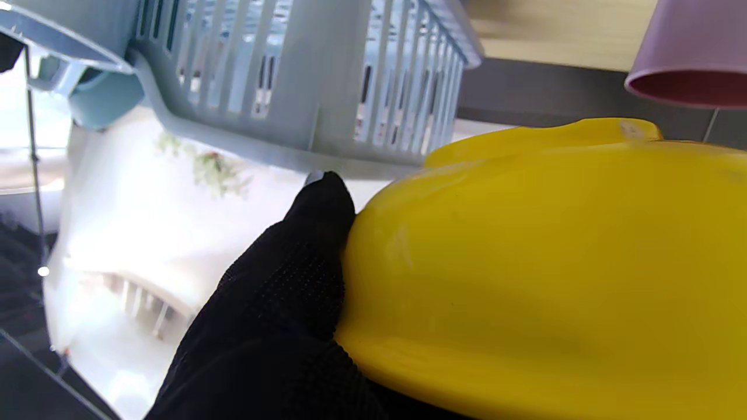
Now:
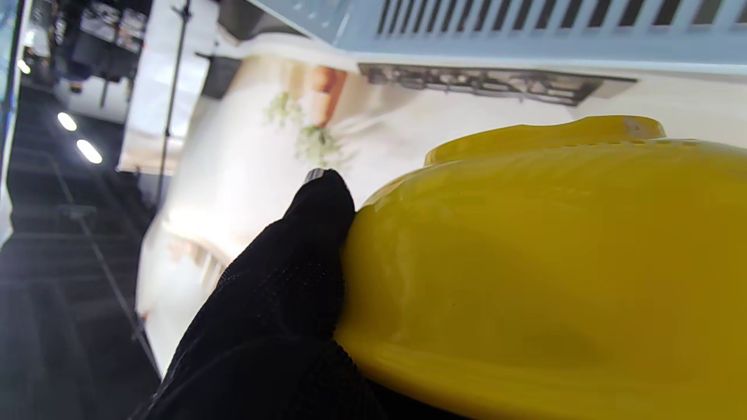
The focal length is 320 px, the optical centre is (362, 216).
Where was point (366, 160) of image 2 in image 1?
[261, 183]
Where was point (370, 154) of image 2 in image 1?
[263, 179]
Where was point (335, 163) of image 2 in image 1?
[234, 187]
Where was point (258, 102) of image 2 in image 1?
[146, 134]
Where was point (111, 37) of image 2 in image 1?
out of view
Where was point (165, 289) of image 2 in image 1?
[83, 320]
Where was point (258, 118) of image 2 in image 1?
[149, 148]
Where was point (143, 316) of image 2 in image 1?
[64, 352]
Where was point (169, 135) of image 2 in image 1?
[37, 159]
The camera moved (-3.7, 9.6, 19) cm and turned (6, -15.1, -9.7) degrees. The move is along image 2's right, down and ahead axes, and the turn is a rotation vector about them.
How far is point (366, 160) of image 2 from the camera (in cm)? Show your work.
Match in image 1: (261, 183)
Lens distortion: small
Without the rotation = (261, 183) rotated by (-6, 15.1, 9.7) degrees = (352, 209)
Shift in y = 209 − 160 = 49 px
Pixels from centre = 209 − 216 = -7 px
Depth = (focal length × move down − pixels from centre × move ahead) ÷ shift = (320 × 9.6 − (-7) × 19) ÷ 49 = (3072 − (-133)) ÷ 49 = 3205 ÷ 49 = 65.4 cm
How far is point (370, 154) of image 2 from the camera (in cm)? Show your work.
Match in image 1: (263, 179)
Lens distortion: small
Without the rotation = (263, 179) rotated by (-6, 15.1, 9.7) degrees = (355, 205)
Shift in y = 205 − 154 = 51 px
Pixels from centre = 205 − 216 = -11 px
Depth = (focal length × move down − pixels from centre × move ahead) ÷ shift = (320 × 9.6 − (-11) × 19) ÷ 51 = (3072 − (-209)) ÷ 51 = 3281 ÷ 51 = 64.3 cm
